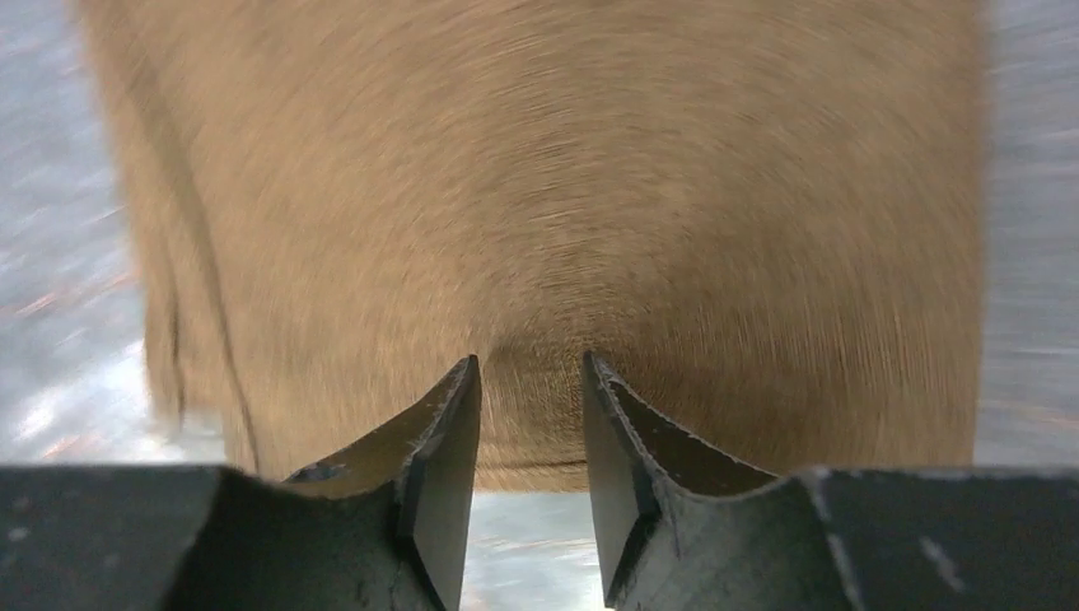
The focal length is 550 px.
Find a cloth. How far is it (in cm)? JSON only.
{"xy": [514, 181], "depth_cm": 14.7}
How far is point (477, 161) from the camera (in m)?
0.15
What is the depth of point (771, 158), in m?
0.13
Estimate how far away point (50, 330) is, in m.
0.22
